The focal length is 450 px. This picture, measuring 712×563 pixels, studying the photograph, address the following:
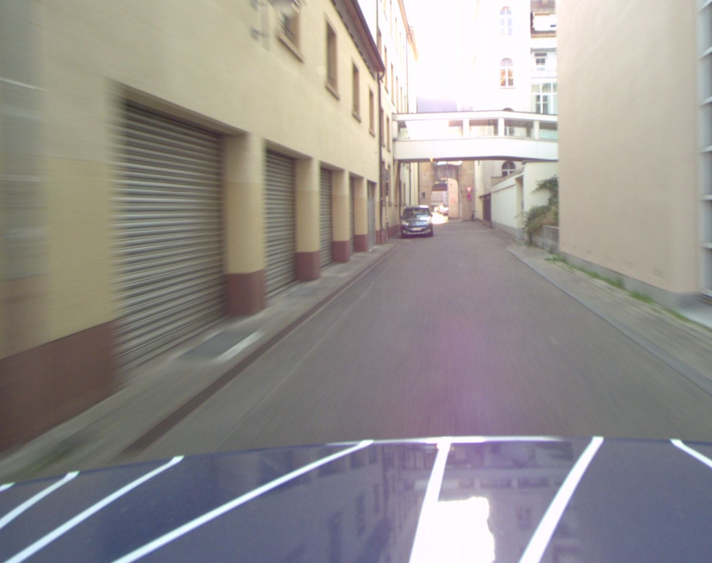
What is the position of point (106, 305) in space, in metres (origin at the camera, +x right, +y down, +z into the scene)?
(-2.14, 0.15, 4.65)

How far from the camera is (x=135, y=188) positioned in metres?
5.55

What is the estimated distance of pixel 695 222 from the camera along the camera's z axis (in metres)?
4.85

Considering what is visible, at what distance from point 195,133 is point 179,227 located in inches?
49.5

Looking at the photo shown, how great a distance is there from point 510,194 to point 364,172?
7.66 meters

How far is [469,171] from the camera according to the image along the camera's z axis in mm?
44479

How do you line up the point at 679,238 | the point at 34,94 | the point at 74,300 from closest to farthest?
the point at 34,94, the point at 74,300, the point at 679,238

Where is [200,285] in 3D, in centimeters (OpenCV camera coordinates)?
(-210, 0, 703)

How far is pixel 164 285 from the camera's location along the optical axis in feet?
20.2

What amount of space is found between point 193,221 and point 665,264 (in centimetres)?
674

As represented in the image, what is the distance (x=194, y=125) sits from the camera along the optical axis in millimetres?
5711

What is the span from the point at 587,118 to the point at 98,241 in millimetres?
8187

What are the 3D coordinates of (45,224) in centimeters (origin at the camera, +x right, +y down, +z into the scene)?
(-228, -48, 395)

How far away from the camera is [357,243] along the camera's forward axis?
17.4 meters

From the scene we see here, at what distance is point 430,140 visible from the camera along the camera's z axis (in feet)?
83.0

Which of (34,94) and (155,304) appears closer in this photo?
(34,94)

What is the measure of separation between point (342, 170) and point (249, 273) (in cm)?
671

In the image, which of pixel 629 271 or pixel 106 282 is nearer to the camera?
pixel 106 282

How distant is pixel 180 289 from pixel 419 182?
41.3 meters

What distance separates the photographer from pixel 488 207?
31078mm

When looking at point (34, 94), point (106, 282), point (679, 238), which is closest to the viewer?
point (34, 94)

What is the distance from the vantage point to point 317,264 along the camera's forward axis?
11.1m

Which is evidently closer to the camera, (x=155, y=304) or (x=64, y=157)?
(x=64, y=157)
